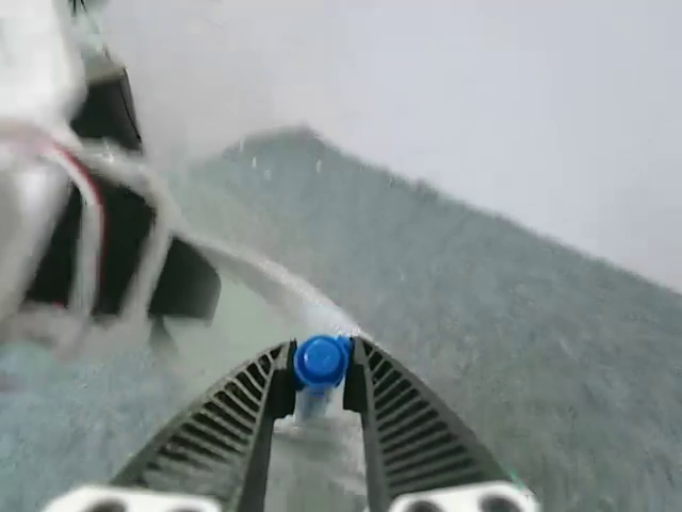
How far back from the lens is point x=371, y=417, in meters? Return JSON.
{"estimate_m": 0.097}
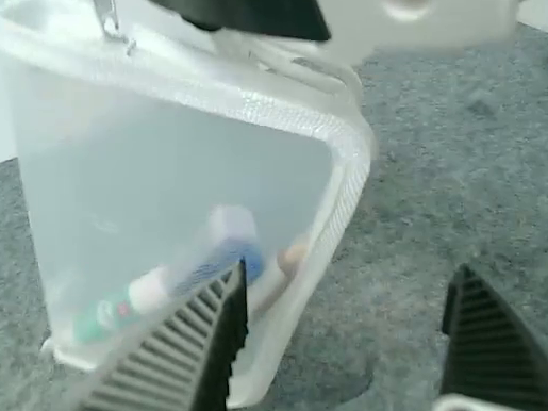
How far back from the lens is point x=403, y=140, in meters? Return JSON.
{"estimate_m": 0.403}
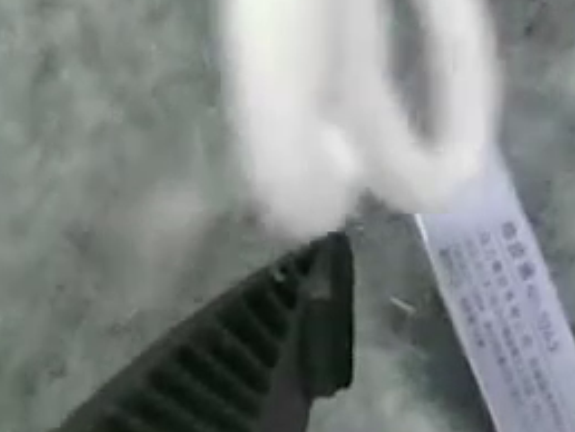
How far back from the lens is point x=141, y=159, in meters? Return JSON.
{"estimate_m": 0.165}
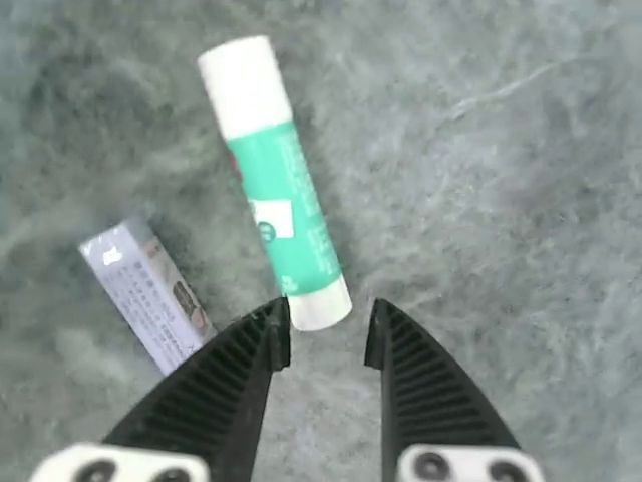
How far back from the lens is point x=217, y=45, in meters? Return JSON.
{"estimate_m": 0.131}
